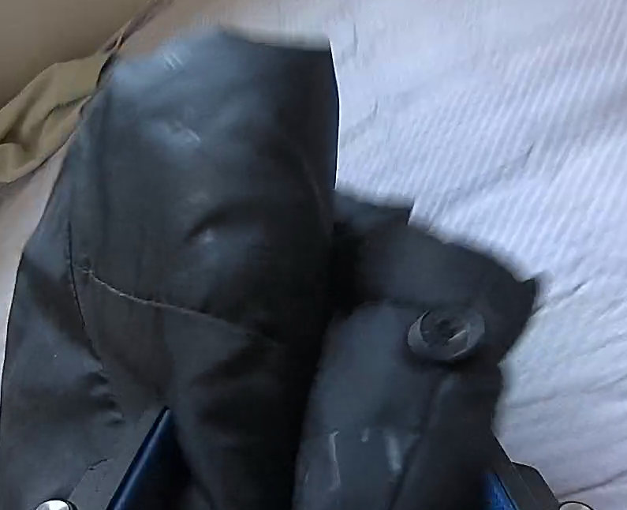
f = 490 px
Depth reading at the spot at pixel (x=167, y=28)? Roughly 665 mm.
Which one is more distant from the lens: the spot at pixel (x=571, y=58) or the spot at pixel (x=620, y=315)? The spot at pixel (x=571, y=58) is farther.
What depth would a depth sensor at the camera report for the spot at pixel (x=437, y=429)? Looks like 92 mm.
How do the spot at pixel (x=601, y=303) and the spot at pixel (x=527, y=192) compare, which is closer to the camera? The spot at pixel (x=601, y=303) is closer.
